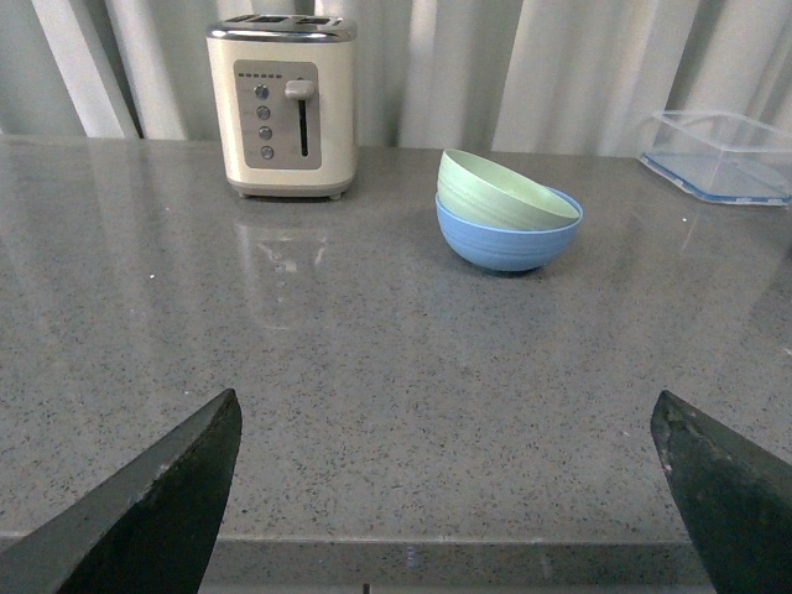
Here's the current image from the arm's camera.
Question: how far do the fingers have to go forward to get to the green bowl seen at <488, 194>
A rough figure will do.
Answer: 31 cm

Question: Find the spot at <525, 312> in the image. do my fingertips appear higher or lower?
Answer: lower

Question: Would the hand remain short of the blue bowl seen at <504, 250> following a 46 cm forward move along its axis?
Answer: no

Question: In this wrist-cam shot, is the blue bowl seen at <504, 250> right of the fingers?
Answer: yes

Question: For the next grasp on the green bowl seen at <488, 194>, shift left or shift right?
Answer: right

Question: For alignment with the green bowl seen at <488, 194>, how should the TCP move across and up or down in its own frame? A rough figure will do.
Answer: 7 cm right; 5 cm down

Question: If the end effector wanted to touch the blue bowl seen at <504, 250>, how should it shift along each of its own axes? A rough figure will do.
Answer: 8 cm right; 10 cm down; 31 cm forward

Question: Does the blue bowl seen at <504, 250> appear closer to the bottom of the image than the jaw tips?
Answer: no

